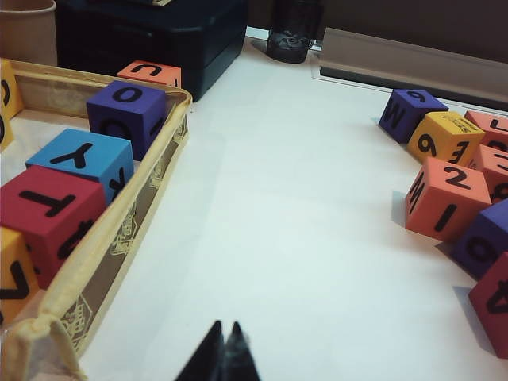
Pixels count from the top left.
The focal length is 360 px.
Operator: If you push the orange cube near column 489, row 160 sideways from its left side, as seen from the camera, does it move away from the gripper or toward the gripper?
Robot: Away from the gripper
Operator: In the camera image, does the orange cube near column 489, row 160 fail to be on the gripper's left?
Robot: Yes
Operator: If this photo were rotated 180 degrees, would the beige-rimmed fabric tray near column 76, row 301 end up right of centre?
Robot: Yes
